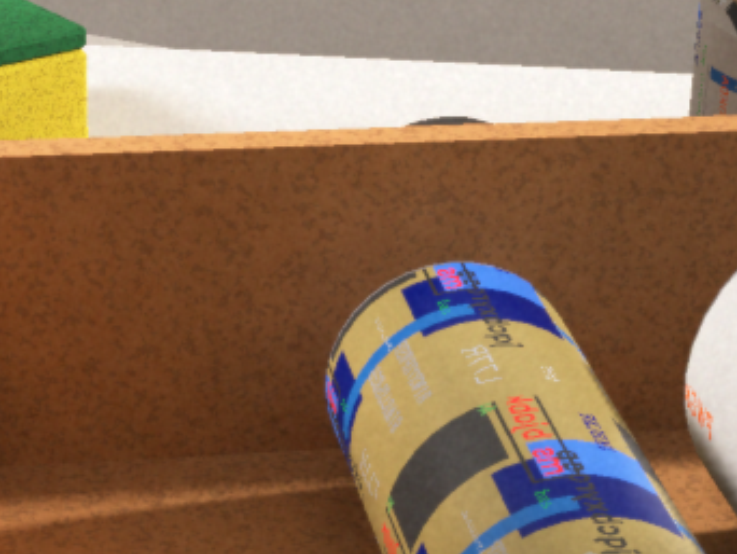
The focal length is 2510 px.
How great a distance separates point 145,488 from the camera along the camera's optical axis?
1.761 feet

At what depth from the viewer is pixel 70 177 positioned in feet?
1.70

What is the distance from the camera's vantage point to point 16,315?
0.53 meters

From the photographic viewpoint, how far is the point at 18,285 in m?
0.53

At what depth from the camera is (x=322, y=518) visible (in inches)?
20.77

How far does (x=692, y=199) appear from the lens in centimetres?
54.9

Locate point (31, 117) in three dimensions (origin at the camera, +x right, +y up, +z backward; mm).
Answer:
(-95, 45, -707)

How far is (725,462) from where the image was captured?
19.22 inches

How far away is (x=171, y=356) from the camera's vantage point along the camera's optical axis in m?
0.54

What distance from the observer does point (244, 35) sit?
9.686 feet
